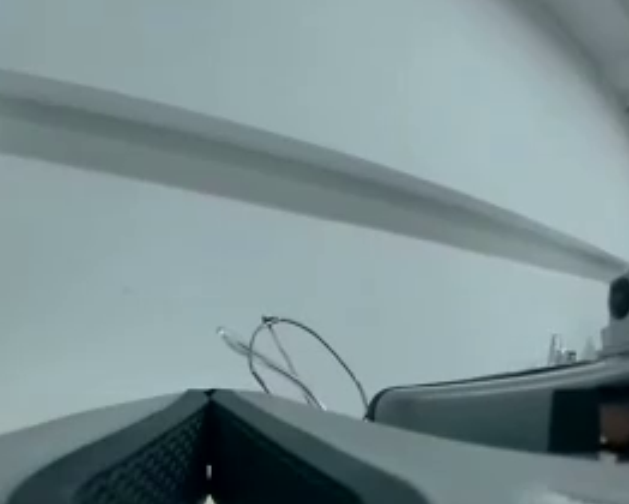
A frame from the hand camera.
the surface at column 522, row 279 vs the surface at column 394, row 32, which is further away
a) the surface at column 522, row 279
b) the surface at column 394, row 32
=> a)
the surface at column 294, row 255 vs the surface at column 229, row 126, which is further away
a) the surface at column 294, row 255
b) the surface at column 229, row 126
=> a)
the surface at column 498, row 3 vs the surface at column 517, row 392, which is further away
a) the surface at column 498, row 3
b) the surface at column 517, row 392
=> a)
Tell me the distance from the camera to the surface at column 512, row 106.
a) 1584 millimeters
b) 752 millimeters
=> a)
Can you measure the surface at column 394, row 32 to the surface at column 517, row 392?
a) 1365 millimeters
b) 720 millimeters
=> a)
